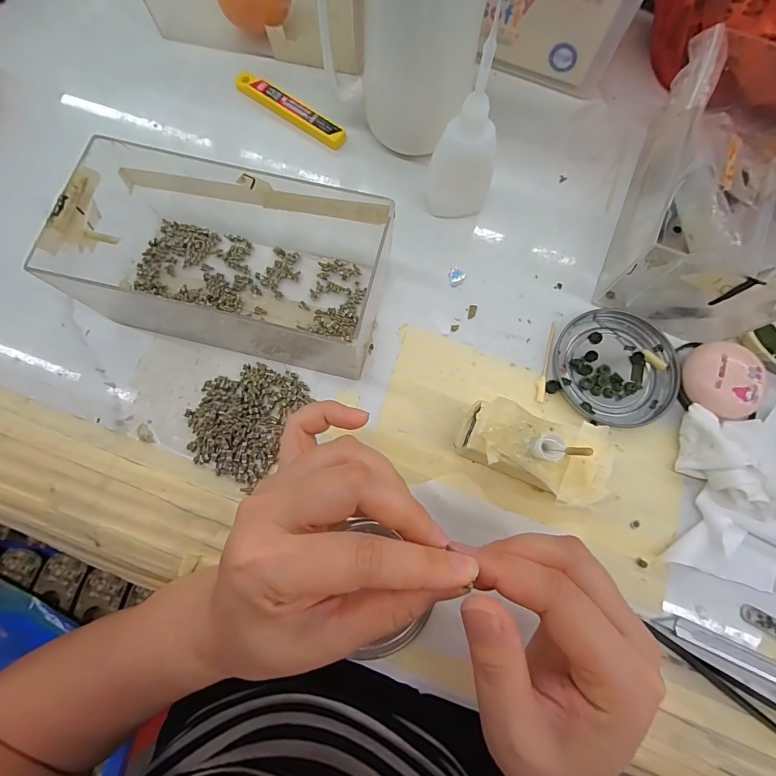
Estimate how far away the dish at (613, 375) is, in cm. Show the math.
Opposite edges: (546, 384), (680, 384)
True size ≈ 8.9 cm
Size in pixels = 680 − 546 = 134 px
Focal length ≈ 410 px
Depth = focal length × true size / size in pixels = 410 × 8.9 / 134 = 27.2 cm
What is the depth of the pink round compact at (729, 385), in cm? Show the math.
Opposite edges: (681, 380), (767, 380)
True size ≈ 5.5 cm
Size in pixels = 767 − 681 = 86 px
Depth = focal length × true size / size in pixels = 410 × 5.5 / 86 = 26.2 cm
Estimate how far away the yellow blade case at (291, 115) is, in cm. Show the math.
Opposite edges: (237, 76), (344, 143)
True size ≈ 10.0 cm
Size in pixels = √((344 − 237)² + (143 − 76)²) = 126 px
Depth = focal length × true size / size in pixels = 410 × 10.0 / 126 = 32.5 cm
